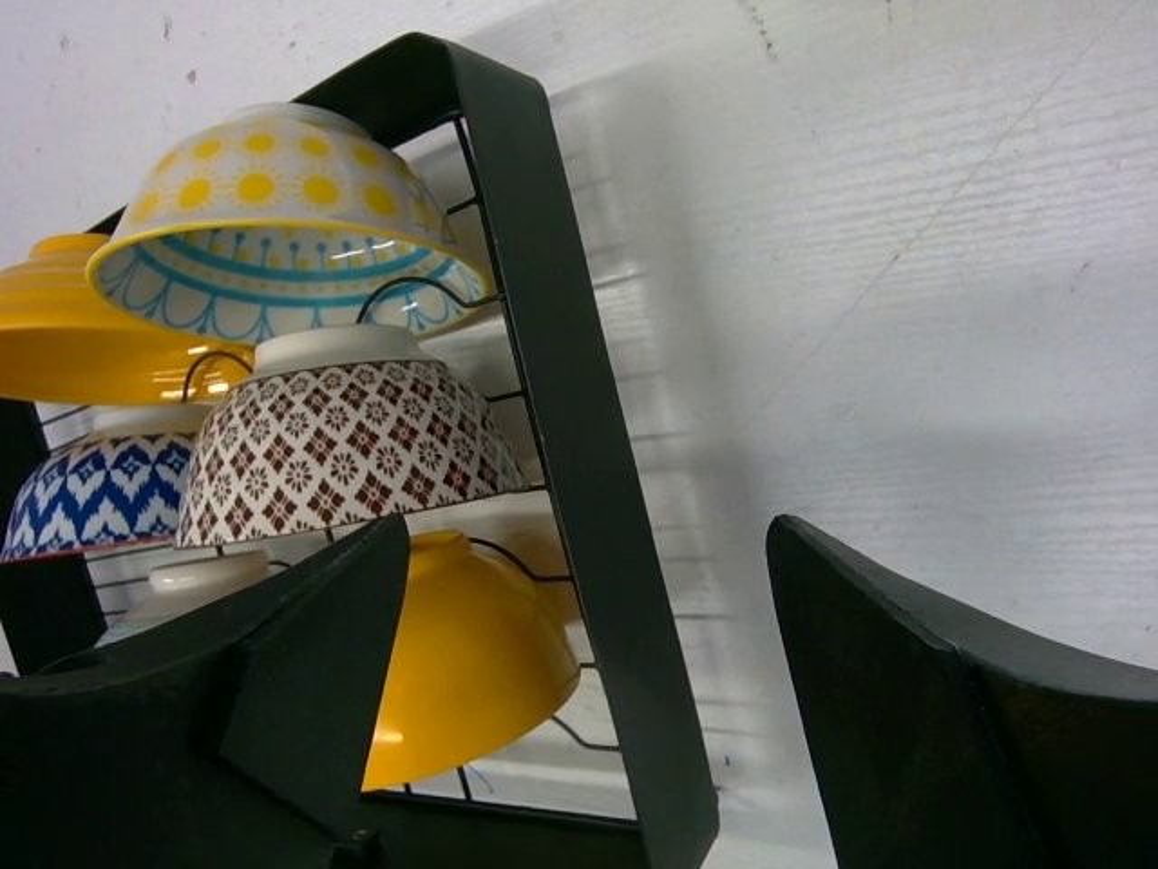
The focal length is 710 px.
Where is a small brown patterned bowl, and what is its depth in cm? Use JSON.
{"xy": [351, 439], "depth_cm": 19.7}
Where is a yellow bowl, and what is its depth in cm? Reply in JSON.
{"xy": [69, 348], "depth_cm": 31.1}
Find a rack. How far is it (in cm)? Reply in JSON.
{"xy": [532, 263], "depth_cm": 20.8}
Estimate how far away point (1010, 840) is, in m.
0.07
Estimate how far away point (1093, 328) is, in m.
0.19
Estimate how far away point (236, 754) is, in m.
0.08
